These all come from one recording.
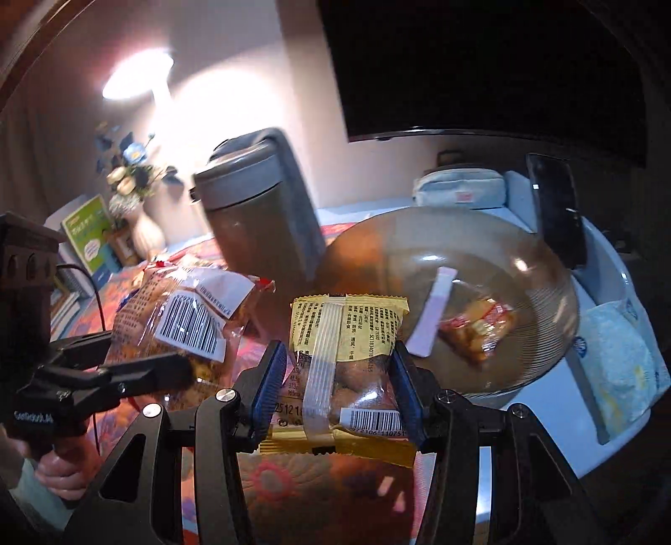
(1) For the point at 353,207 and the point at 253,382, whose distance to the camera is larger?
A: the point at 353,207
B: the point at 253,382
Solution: A
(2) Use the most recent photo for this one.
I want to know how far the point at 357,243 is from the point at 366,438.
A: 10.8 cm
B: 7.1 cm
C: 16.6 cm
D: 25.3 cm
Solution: D
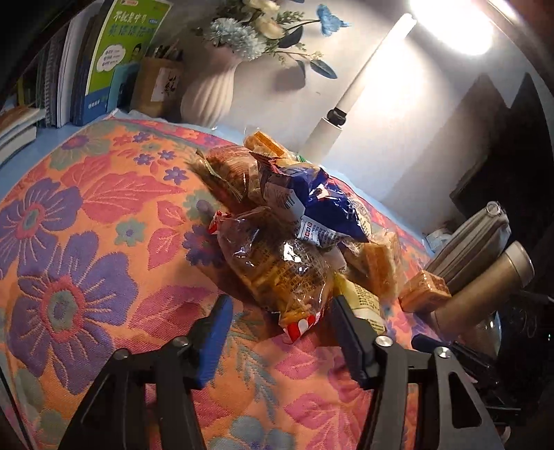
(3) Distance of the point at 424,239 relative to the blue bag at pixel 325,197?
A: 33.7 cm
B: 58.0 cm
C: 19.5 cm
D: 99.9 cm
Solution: B
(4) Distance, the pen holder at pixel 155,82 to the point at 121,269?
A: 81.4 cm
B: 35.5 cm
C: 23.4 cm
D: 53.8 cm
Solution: B
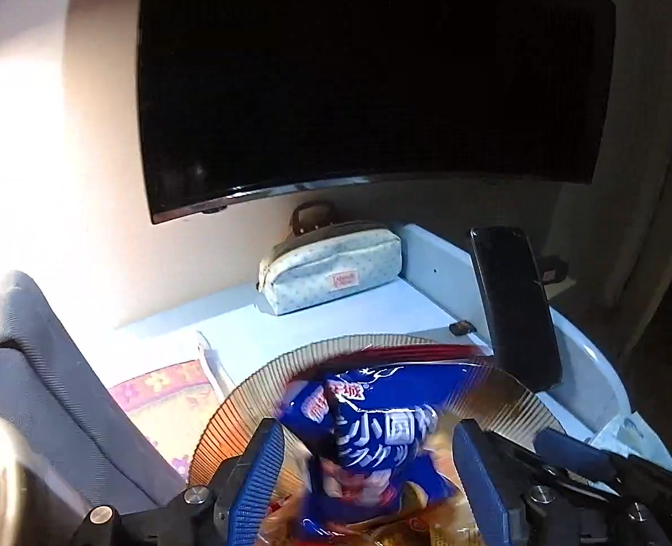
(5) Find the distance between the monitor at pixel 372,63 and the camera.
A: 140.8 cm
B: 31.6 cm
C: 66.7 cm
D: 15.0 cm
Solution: B
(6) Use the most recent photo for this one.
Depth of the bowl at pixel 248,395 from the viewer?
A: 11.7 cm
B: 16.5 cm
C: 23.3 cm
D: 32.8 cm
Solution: C
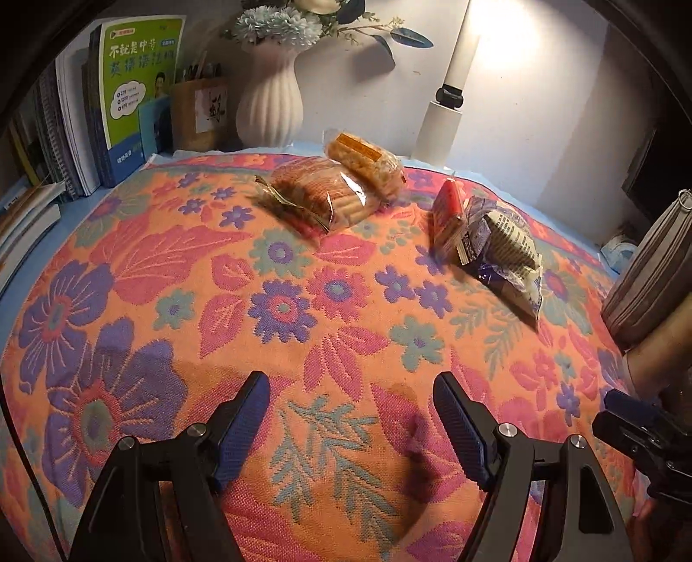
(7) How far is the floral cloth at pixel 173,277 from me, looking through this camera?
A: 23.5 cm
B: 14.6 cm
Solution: B
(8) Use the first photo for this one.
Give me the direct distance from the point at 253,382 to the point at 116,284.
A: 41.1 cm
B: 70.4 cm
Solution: B
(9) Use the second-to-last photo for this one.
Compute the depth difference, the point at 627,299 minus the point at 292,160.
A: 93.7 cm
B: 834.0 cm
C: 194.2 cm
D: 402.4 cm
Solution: A
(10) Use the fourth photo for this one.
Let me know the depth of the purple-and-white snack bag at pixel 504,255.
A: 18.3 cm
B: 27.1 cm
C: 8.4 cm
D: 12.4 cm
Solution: A
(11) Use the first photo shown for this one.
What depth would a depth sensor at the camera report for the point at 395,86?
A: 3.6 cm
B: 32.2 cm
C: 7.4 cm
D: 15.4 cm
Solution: B
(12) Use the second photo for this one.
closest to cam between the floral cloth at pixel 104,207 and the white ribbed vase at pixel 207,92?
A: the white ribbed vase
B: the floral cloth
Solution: B
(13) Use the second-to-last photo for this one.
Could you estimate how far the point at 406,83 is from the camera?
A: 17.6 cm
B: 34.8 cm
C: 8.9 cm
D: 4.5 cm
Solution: B
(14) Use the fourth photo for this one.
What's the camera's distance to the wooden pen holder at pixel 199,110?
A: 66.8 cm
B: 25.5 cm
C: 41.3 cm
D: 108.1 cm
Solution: B
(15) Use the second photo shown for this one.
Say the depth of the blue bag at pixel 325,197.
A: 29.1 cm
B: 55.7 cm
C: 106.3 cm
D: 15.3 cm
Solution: D
